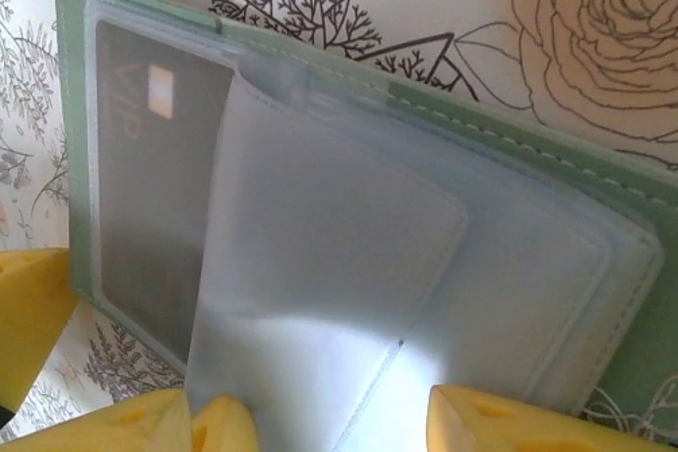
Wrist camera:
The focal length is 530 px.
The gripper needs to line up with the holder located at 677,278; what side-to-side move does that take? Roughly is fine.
5 cm right

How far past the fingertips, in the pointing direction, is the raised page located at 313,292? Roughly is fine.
2 cm

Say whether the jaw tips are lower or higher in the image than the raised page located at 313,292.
lower

